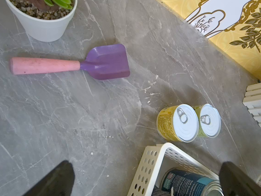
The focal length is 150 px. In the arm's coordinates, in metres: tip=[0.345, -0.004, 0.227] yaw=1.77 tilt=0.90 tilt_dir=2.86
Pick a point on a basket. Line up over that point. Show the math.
Basket: pixel (143, 177)
Spot straight below the gripper: (82, 145)
Gap right in the image ≈ 0.106 m
Gap up in the image ≈ -0.052 m
Image right, in the arm's axes = (cos(yaw), sin(yaw)) = (cos(1.77), sin(1.77)) = (-0.198, 0.980)
Image up, in the arm's axes = (-sin(yaw), cos(yaw)) = (-0.980, -0.198)
Move = gap right × image right + gap up × image up = 0.106 × (-0.198, 0.980) + (-0.052) × (-0.980, -0.198) = (0.030, 0.114) m
New position = tip + move = (0.345, -0.004) + (0.030, 0.114) = (0.375, 0.110) m
Distance to move = √(0.030² + 0.114²) = 0.118 m
Already lined up (within 0.02 m)? 0.118 ≥ 0.02, so no
